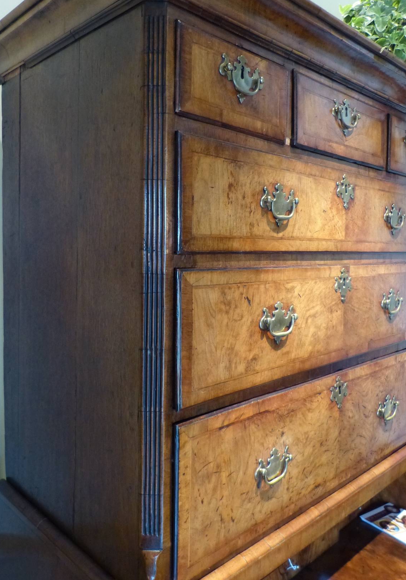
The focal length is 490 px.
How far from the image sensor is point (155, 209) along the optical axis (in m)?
0.66

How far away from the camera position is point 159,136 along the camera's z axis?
65cm

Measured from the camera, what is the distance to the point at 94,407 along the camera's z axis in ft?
2.53

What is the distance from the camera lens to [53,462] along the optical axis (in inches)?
34.5

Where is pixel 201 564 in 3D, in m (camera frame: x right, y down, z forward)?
(0.00, 0.42, 0.75)

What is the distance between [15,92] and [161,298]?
0.58m

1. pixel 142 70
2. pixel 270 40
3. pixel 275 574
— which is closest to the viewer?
pixel 142 70

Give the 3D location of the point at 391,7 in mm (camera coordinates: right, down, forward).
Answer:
(449, -672, 1145)

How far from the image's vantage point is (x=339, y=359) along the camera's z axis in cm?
103

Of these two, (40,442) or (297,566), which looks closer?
(40,442)

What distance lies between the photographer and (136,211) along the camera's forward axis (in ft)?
2.21

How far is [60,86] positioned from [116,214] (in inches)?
11.2

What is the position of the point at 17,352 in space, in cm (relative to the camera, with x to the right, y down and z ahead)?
(-37, 13, 98)

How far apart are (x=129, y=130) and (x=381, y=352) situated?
84 centimetres

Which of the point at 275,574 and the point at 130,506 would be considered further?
the point at 275,574

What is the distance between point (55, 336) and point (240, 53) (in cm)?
57

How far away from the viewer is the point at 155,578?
688mm

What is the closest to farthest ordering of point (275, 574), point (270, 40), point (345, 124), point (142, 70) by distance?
point (142, 70) < point (270, 40) < point (345, 124) < point (275, 574)

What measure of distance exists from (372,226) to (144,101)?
2.16 feet

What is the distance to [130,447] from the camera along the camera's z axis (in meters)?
0.70

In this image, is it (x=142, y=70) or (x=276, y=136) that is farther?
(x=276, y=136)

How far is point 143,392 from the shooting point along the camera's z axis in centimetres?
68

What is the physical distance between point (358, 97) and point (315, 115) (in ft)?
0.60
